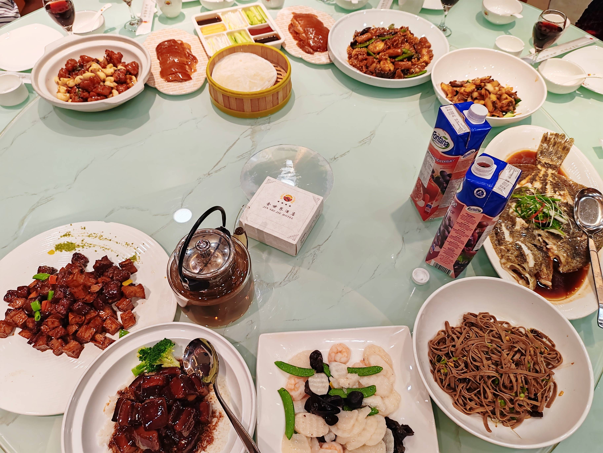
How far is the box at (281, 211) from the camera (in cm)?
93.8
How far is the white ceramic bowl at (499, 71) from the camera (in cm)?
113.9
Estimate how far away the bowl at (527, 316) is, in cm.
76.5
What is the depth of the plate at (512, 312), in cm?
76.5
